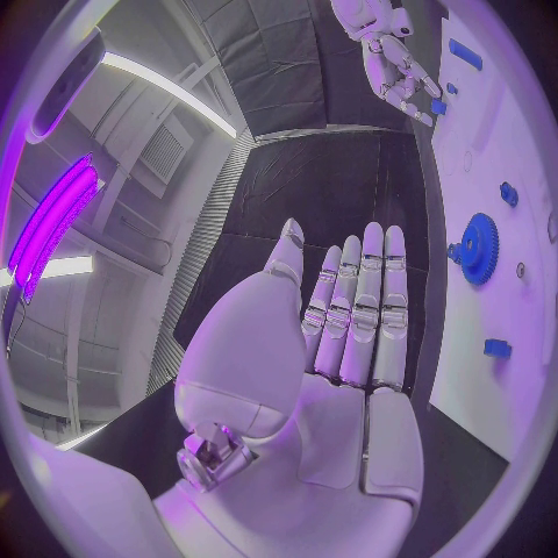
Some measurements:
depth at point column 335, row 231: 0.726 meters
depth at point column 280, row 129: 1.101 meters
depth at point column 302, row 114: 0.939 meters
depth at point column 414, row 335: 0.467 meters
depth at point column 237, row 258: 0.974 meters
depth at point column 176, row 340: 1.060 meters
